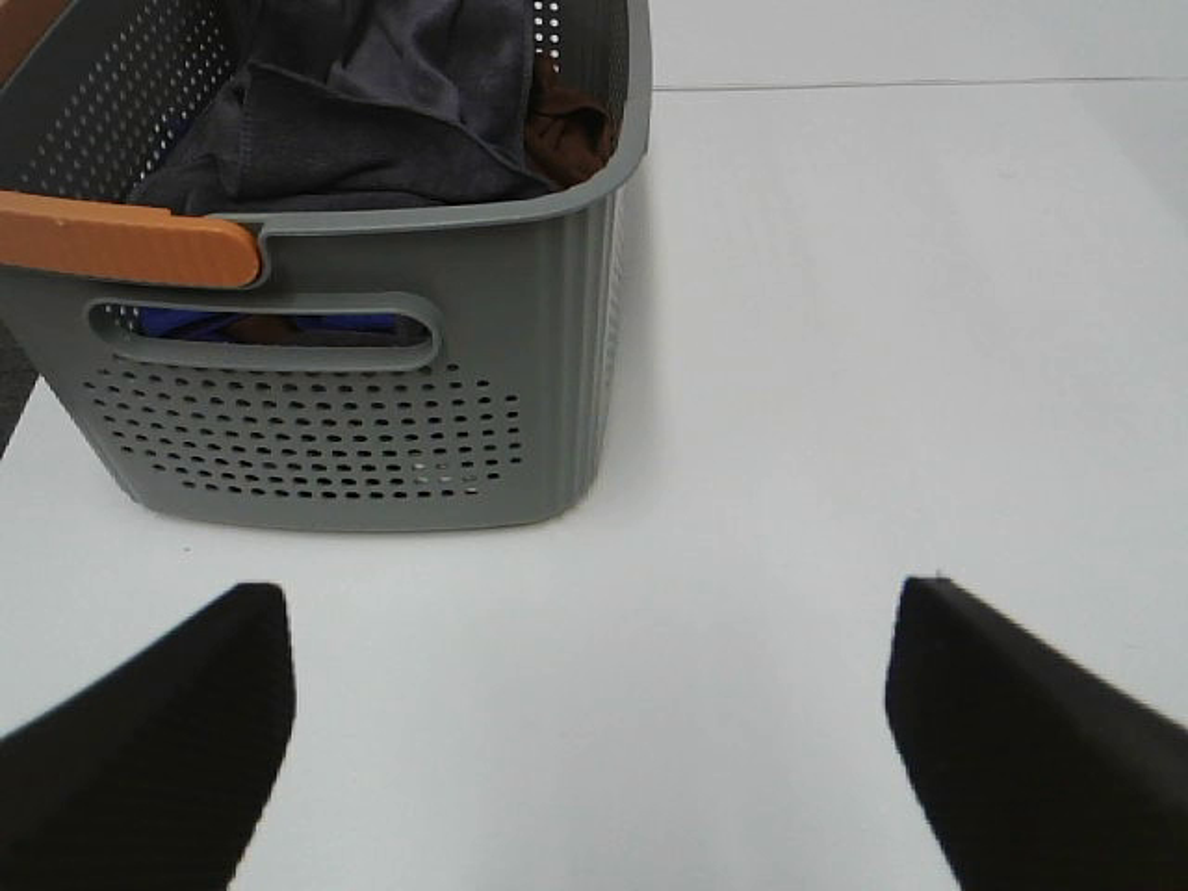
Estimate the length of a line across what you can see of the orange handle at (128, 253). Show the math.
Real span: about 2.5 cm
Endpoints: (125, 280), (134, 206)
Span in the image = sqrt((134 - 125)^2 + (280 - 206)^2) = 75 px
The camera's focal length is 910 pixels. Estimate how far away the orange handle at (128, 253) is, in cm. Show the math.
Depth = focal length * real span / span in the image = 910 * 2.5 / 75 = 30.3 cm
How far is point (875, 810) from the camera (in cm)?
35.1
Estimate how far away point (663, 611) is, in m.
0.41
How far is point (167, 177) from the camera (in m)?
0.45
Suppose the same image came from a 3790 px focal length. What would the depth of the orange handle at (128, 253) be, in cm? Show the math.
Depth = focal length * real span / span in the image = 3790 * 2.5 / 75 = 126.3 cm
